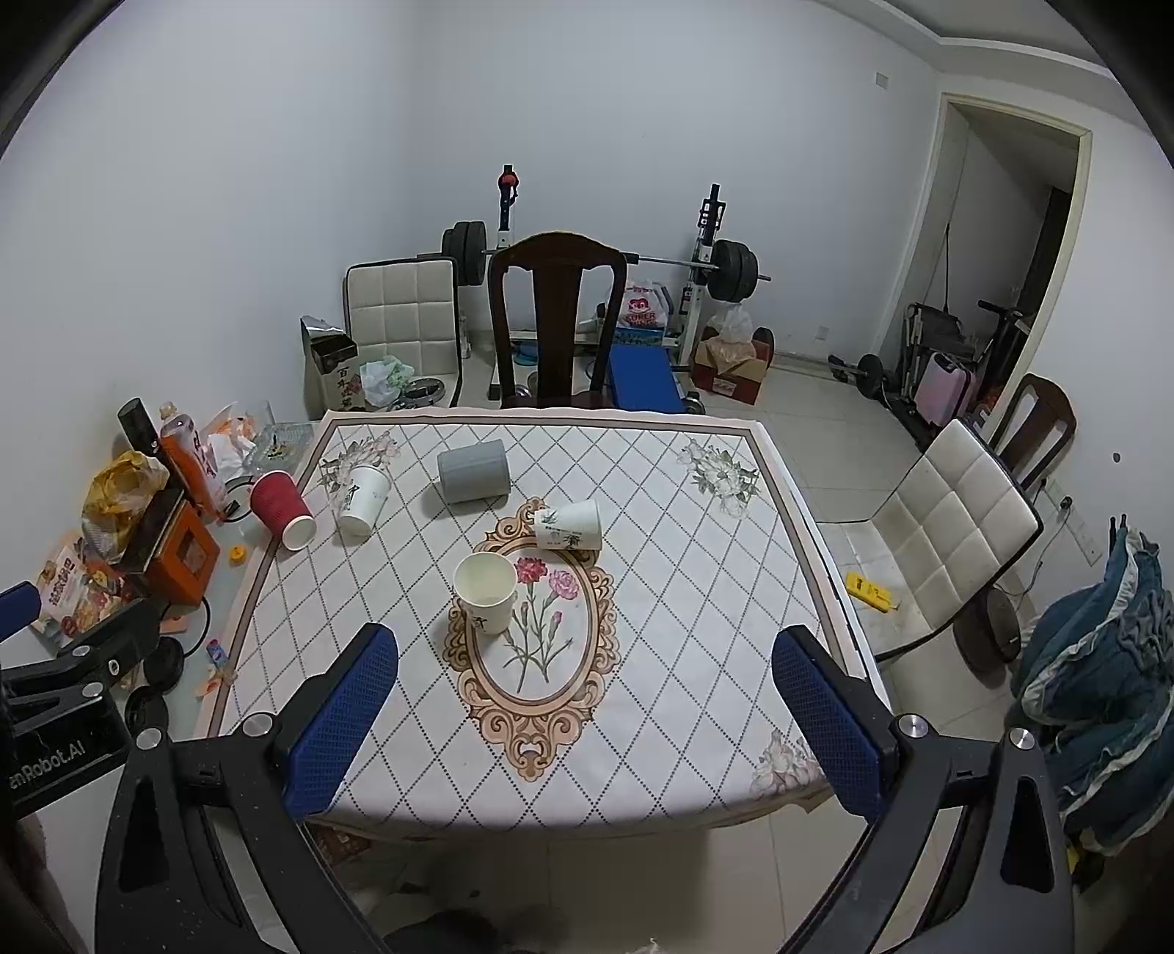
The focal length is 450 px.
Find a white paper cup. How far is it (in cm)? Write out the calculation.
Pixel: (560, 528)
Edges: (533, 525), (601, 525)
Span in pixels = 601 - 533 = 68 px
True span ≈ 8.7 cm
Depth = focal length · true span / span in pixels = 450 · 8.7 / 68 = 57.6 cm
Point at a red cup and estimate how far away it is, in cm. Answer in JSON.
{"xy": [275, 498], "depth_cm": 54.7}
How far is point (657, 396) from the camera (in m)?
1.795
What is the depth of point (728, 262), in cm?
181.5
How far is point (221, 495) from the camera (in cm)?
59.9
